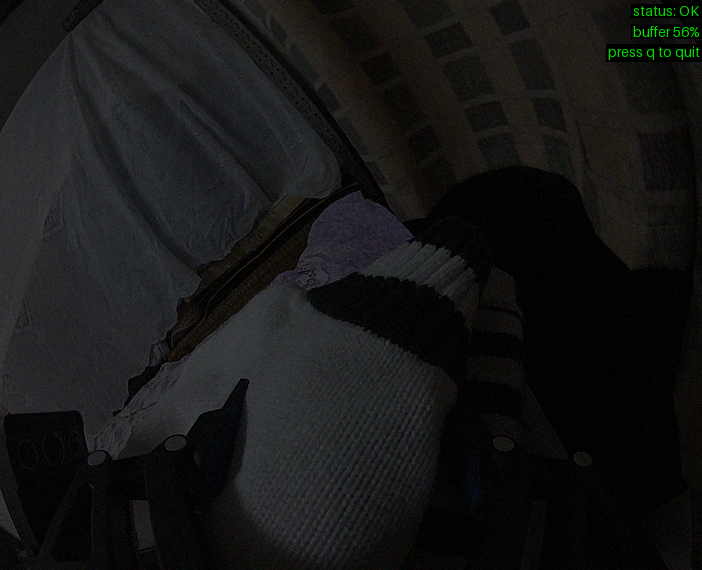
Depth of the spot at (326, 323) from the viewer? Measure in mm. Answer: 102 millimetres
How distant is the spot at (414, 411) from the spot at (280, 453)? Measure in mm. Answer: 40 millimetres
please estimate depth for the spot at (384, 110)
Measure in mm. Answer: 225 millimetres
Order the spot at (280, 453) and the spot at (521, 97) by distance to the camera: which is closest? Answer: the spot at (280, 453)
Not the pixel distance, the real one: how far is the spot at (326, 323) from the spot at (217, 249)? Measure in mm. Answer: 642 millimetres
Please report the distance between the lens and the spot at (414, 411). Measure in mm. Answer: 77 millimetres
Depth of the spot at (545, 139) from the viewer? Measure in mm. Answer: 200 millimetres
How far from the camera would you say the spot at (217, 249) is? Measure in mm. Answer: 655 millimetres
